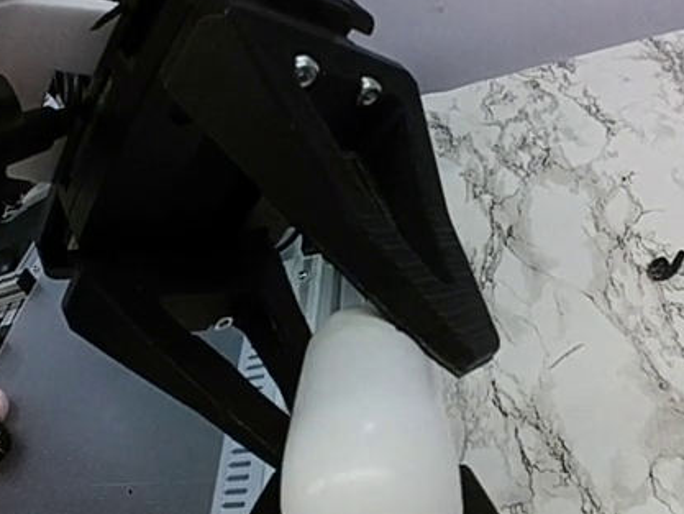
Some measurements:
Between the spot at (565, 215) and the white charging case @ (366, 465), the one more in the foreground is the white charging case @ (366, 465).
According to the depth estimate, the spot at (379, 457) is 6.8 centimetres from the camera.
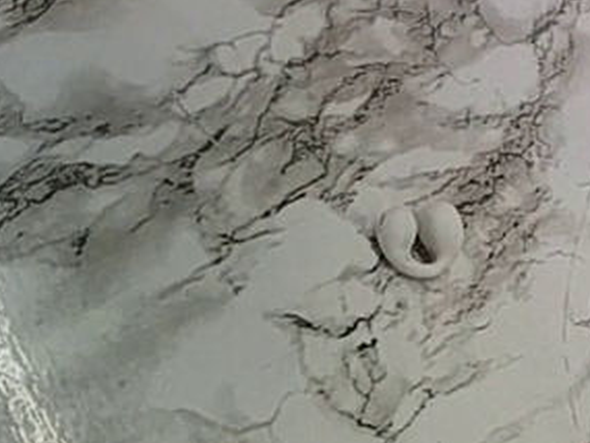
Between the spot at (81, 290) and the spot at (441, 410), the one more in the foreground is the spot at (81, 290).
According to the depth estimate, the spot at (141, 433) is 16.2 centimetres from the camera.
